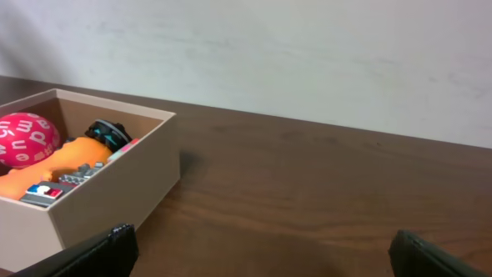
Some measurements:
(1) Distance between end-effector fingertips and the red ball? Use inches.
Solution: About 12.5 in
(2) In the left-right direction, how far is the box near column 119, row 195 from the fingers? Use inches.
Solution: 5.4 in left
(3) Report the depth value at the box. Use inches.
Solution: About 10.2 in
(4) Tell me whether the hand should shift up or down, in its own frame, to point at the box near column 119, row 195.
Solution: Down
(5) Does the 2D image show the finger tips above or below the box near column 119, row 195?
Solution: Below
